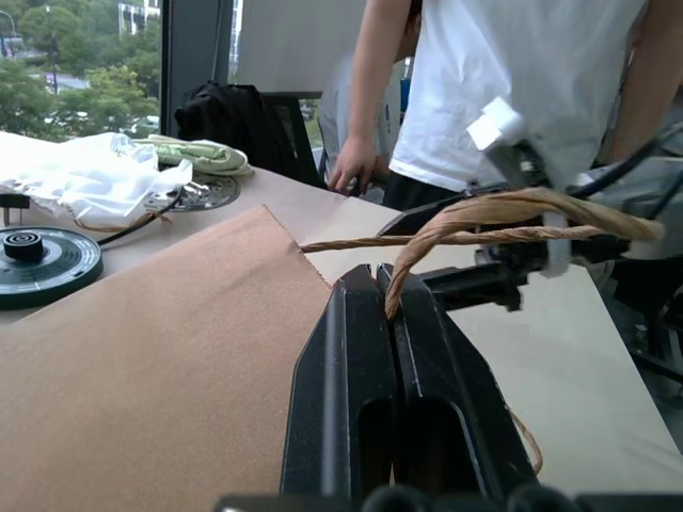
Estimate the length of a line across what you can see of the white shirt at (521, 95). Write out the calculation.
Actual size ~ 36.4 cm
Opposite edges: (411, 95), (617, 95)
Size in pixels = 617 - 411 = 206 px
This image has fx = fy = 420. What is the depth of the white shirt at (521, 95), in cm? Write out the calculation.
Distance from the camera = focal length * actual size / size in pixels = 420 * 36.4 / 206 = 74.2 cm
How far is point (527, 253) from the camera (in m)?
0.23
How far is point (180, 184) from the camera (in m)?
0.54
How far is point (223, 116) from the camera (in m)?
0.93
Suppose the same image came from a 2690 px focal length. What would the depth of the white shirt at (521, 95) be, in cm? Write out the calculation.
Distance from the camera = focal length * actual size / size in pixels = 2690 * 36.4 / 206 = 475.3 cm
